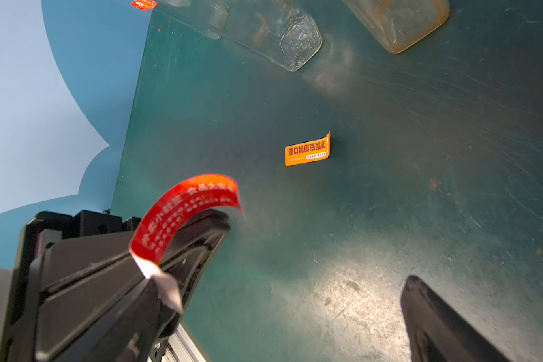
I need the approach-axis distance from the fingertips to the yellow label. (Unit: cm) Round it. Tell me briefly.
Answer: Something like 19 cm.
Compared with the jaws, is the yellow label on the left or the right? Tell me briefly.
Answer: Right for the yellow label.
